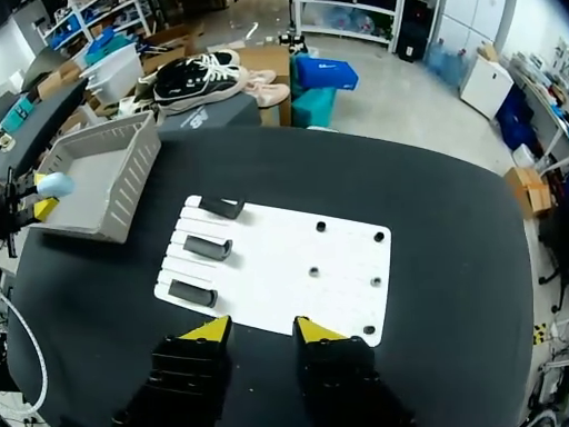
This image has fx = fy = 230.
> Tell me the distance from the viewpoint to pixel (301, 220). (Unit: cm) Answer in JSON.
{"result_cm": 31.3}
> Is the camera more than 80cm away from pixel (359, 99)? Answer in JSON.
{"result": true}
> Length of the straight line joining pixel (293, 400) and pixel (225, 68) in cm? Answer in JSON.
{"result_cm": 80.6}
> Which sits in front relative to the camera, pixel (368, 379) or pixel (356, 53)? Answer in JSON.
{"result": "pixel (368, 379)"}
